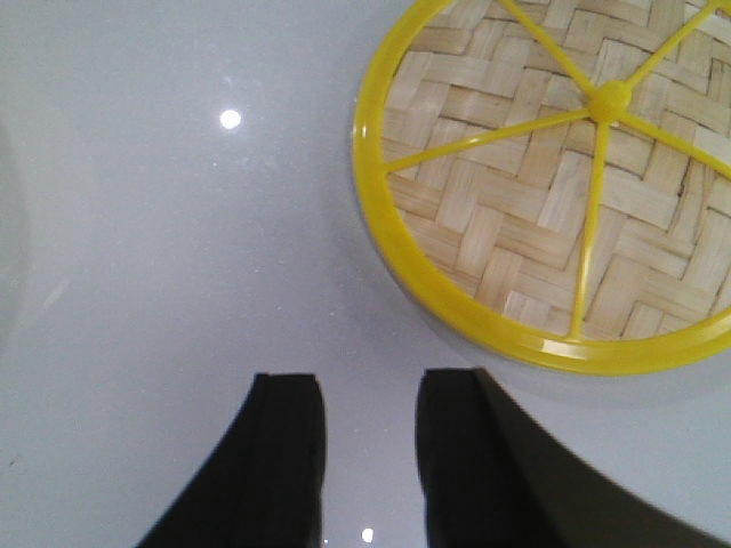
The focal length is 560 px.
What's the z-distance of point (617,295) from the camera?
0.240 metres.
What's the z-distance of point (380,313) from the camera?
0.270 metres.
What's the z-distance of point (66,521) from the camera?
0.253 metres.
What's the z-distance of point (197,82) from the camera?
0.309 metres.
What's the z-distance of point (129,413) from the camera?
0.264 metres.
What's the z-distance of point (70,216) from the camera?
0.292 metres.
